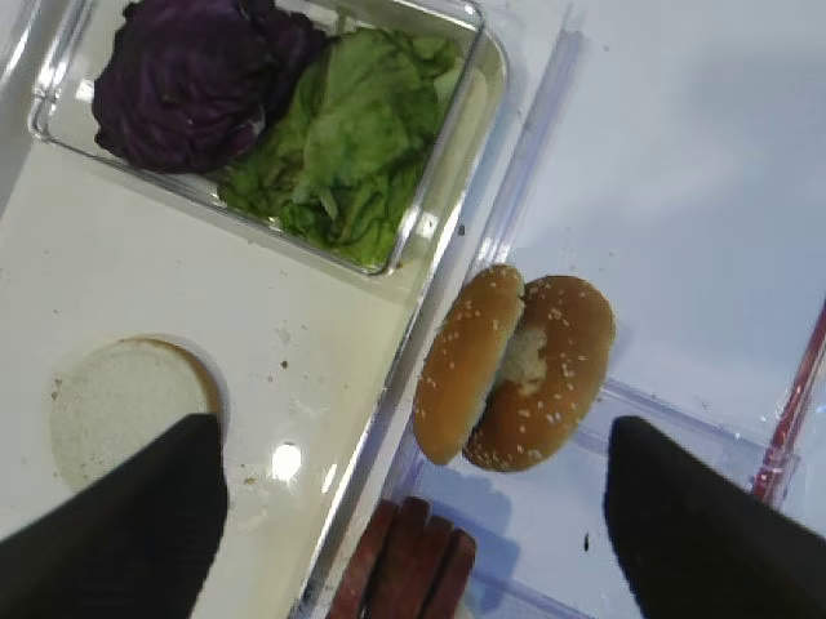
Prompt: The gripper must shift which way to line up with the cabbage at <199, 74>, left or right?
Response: left

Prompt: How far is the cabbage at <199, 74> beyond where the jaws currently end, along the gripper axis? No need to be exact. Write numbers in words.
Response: twenty-two centimetres

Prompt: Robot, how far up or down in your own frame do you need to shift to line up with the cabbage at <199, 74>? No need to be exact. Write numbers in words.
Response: six centimetres up

